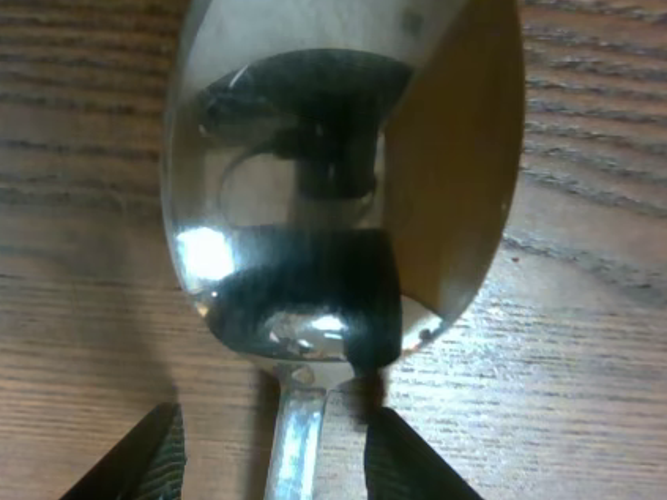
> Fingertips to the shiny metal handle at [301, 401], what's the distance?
0.009 metres
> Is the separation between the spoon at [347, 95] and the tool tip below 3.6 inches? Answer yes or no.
yes
